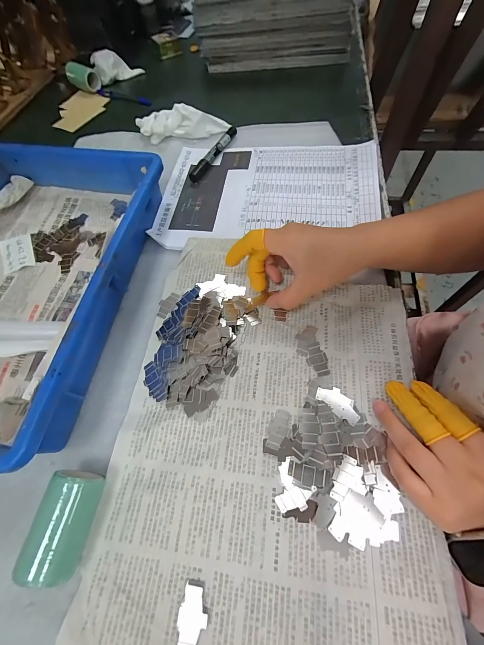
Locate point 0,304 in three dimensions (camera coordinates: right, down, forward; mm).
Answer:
(-284, -21, 316)

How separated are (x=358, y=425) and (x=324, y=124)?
472 mm

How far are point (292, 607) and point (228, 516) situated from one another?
70 mm

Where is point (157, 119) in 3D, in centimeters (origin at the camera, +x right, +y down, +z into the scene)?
(-13.9, -33.8, 44.4)

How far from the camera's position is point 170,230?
361 millimetres

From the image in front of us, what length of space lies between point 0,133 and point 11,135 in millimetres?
22

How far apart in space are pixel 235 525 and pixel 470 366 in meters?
0.23

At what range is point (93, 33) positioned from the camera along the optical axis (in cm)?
55.6

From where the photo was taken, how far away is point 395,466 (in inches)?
8.42

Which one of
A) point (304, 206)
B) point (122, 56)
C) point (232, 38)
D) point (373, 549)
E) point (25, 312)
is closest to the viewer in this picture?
point (373, 549)

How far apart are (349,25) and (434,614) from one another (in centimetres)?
81.0

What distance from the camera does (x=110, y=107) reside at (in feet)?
1.74

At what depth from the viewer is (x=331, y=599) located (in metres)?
0.19

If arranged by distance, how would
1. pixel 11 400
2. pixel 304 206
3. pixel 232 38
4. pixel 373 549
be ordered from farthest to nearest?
pixel 232 38
pixel 304 206
pixel 11 400
pixel 373 549

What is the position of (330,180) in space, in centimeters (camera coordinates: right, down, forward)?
(12.4, -20.0, 37.7)

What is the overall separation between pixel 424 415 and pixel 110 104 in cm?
72.2

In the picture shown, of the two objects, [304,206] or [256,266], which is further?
[304,206]

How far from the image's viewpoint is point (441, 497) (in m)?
0.19

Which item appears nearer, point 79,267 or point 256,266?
point 256,266

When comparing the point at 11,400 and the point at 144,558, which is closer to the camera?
the point at 144,558

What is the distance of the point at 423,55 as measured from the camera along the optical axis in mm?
362

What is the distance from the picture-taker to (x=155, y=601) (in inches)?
7.81

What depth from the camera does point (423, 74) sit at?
14.84 inches
